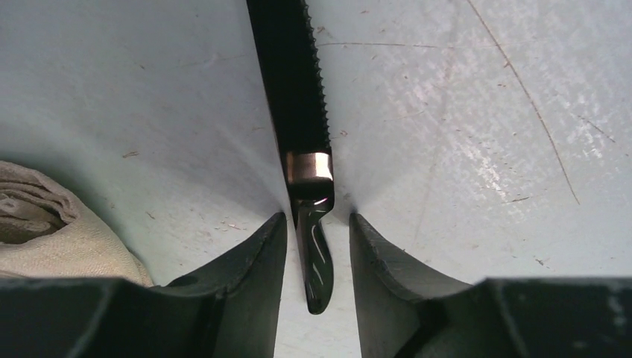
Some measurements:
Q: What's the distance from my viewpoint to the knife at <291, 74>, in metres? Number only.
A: 0.099
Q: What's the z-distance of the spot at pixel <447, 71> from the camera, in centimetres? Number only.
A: 10.0
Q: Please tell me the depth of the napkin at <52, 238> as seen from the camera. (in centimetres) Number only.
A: 11.4
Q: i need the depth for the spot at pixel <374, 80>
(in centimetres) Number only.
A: 10.3
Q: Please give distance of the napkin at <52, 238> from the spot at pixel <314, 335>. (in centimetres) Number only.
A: 19.3
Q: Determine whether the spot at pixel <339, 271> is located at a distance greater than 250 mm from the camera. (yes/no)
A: no
